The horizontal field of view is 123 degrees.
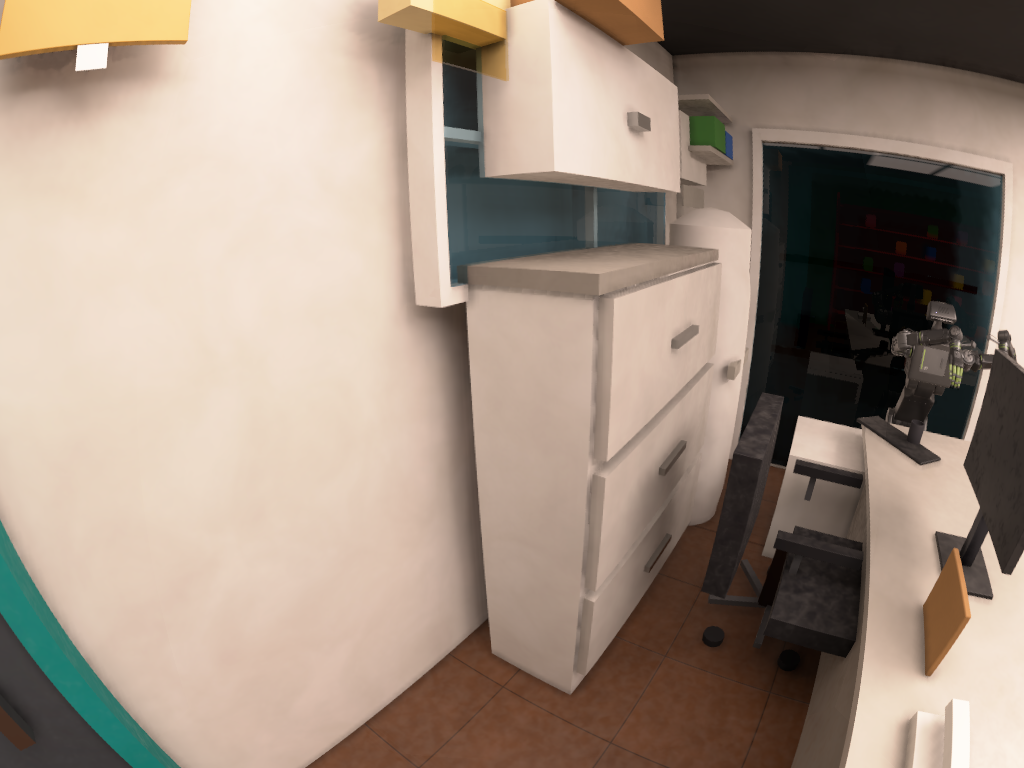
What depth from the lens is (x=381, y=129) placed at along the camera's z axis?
44.76 inches

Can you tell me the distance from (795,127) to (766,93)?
0.982ft

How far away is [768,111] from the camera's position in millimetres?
2466

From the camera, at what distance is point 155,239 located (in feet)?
2.457

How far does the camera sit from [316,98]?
0.958 meters

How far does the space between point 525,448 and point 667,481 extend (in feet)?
2.498

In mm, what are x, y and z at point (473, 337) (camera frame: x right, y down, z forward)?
(-110, -133, 1361)

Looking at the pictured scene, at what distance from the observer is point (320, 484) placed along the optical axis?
1.213 meters

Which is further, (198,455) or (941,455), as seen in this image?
(941,455)

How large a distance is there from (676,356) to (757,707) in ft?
4.782

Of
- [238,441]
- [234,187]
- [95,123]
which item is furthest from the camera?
[238,441]

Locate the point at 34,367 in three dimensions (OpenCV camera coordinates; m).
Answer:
(-0.901, -0.031, 0.580)

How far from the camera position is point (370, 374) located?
1.294m

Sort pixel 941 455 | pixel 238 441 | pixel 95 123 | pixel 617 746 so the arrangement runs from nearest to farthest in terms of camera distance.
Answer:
pixel 95 123 < pixel 238 441 < pixel 617 746 < pixel 941 455

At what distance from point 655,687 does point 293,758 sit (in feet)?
4.671

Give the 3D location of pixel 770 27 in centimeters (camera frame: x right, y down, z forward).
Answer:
(148.4, -204.7, 192.1)

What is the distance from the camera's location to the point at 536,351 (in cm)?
124.0

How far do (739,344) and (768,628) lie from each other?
145.1cm

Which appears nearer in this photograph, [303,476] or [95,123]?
[95,123]

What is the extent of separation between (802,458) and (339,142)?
7.651 ft

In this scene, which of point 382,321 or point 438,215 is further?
point 382,321

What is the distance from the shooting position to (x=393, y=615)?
153.3 cm

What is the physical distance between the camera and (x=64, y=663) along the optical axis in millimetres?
522
